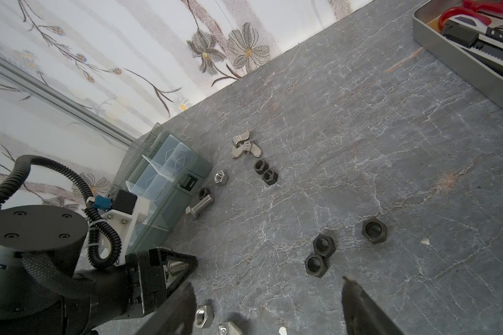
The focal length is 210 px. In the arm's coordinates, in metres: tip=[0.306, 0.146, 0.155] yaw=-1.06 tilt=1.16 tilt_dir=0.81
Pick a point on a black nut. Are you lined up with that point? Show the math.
Black nut: pixel (374, 230)
Where the gripper would land if it went straight down: (352, 309)
Gap right in the image ≈ 0.038 m
Gap up in the image ≈ 0.062 m
Image right, in the arm's axes = (cos(yaw), sin(yaw)) = (cos(-1.06), sin(-1.06)) = (0.489, -0.872)
Image up, in the arm's axes = (-sin(yaw), cos(yaw)) = (0.872, 0.489)
Move = gap right × image right + gap up × image up = 0.038 × (0.489, -0.872) + 0.062 × (0.872, 0.489) = (0.073, -0.003) m
New position = tip + move = (0.306, 0.146) + (0.073, -0.003) = (0.379, 0.143) m
Length of the move = √(0.073² + (-0.003)²) = 0.073 m
Lined up (within 0.02 m)? 0.073 ≥ 0.02, so no
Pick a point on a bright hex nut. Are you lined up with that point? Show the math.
Bright hex nut: pixel (203, 314)
Where the gripper would land if it went straight down: (352, 309)
Gap right in the image ≈ -0.196 m
Gap up in the image ≈ 0.002 m
Image right, in the arm's axes = (cos(yaw), sin(yaw)) = (cos(-1.06), sin(-1.06)) = (0.489, -0.872)
Image up, in the arm's axes = (-sin(yaw), cos(yaw)) = (0.872, 0.489)
Move = gap right × image right + gap up × image up = -0.196 × (0.489, -0.872) + 0.002 × (0.872, 0.489) = (-0.094, 0.172) m
New position = tip + move = (0.306, 0.146) + (-0.094, 0.172) = (0.212, 0.318) m
Length of the move = √((-0.094)² + 0.172²) = 0.196 m
Lined up (within 0.02 m)? 0.196 ≥ 0.02, so no
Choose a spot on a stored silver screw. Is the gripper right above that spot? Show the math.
Stored silver screw: pixel (195, 210)
Where the gripper would land if it went straight down: (352, 309)
Gap right in the image ≈ -0.229 m
Gap up in the image ≈ 0.149 m
Image right, in the arm's axes = (cos(yaw), sin(yaw)) = (cos(-1.06), sin(-1.06)) = (0.489, -0.872)
Image up, in the arm's axes = (-sin(yaw), cos(yaw)) = (0.872, 0.489)
Move = gap right × image right + gap up × image up = -0.229 × (0.489, -0.872) + 0.149 × (0.872, 0.489) = (0.018, 0.273) m
New position = tip + move = (0.306, 0.146) + (0.018, 0.273) = (0.324, 0.419) m
Length of the move = √(0.018² + 0.273²) = 0.274 m
Lined up (within 0.02 m)? 0.274 ≥ 0.02, so no
